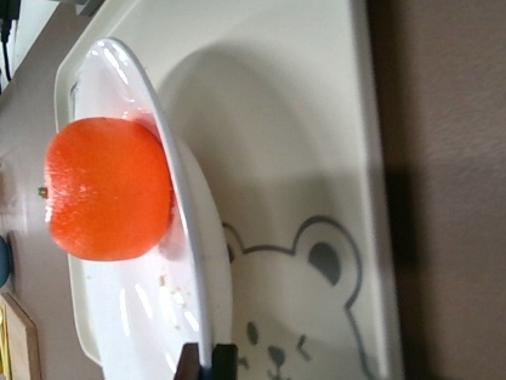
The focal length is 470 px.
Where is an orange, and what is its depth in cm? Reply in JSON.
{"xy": [109, 191], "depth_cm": 21.0}
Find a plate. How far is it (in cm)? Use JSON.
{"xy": [138, 308], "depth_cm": 28.3}
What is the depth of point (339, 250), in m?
0.16
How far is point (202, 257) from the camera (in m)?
0.15
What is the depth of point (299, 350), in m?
0.18
